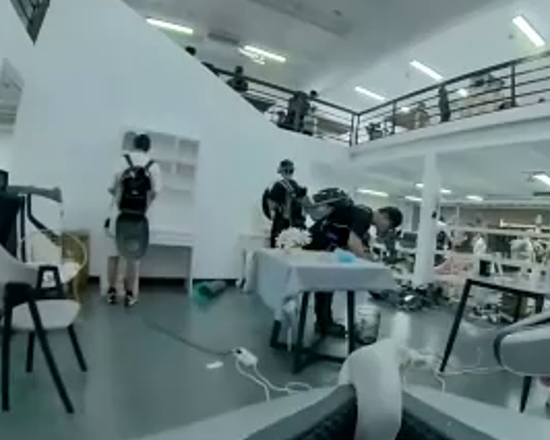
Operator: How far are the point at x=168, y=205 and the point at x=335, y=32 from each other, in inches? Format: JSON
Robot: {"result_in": 248.7}
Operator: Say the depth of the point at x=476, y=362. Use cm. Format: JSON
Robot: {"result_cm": 211.7}
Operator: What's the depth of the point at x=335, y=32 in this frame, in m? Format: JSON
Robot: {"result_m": 7.345}
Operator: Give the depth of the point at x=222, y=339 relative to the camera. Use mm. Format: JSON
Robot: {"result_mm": 2598}
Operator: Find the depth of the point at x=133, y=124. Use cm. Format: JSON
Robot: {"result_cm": 399.2}
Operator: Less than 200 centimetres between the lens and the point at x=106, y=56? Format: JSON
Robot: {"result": false}
